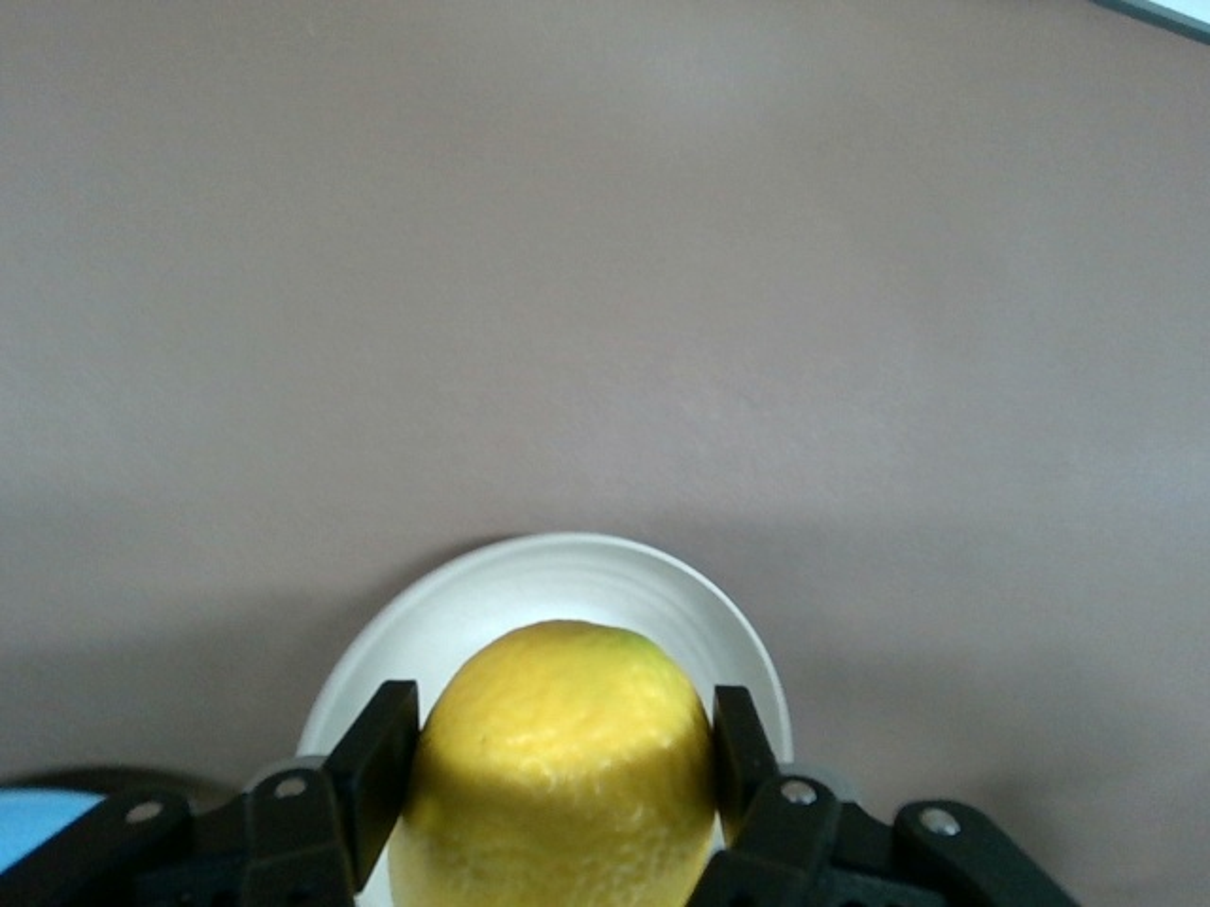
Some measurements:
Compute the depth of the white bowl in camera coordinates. 28.1 cm.
